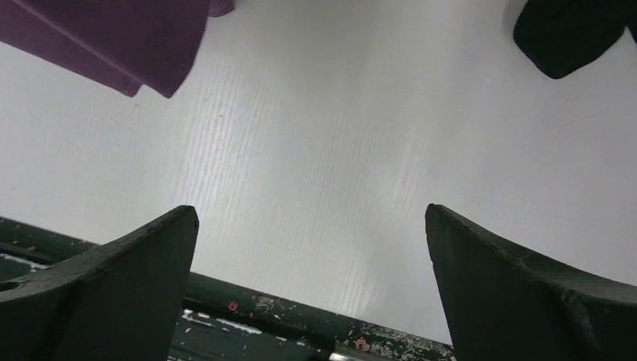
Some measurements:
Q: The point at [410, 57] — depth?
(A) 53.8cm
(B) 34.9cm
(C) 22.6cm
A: B
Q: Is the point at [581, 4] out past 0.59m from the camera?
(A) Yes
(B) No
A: B
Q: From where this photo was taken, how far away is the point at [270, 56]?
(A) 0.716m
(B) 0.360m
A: B
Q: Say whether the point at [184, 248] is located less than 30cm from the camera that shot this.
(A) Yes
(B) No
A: A
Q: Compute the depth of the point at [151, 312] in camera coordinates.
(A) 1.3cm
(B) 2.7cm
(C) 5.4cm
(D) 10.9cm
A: D
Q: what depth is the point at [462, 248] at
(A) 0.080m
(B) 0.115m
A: B
